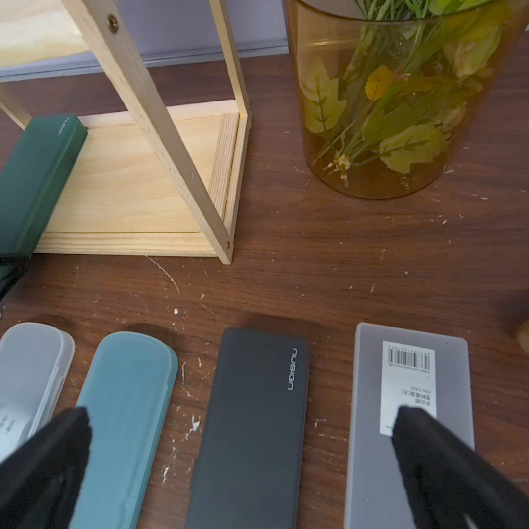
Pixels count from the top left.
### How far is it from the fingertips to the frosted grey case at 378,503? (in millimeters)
approx. 170mm

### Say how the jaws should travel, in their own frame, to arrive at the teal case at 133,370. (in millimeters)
left 80mm, down 132mm, forward 143mm

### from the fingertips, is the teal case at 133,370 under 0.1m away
no

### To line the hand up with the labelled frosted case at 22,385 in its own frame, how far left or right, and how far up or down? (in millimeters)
left 189mm, down 160mm

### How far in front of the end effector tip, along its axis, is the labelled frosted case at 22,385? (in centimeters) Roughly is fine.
approx. 15cm

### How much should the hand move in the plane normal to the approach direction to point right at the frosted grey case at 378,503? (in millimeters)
right 92mm, down 134mm

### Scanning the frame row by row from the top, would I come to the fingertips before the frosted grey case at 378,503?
yes

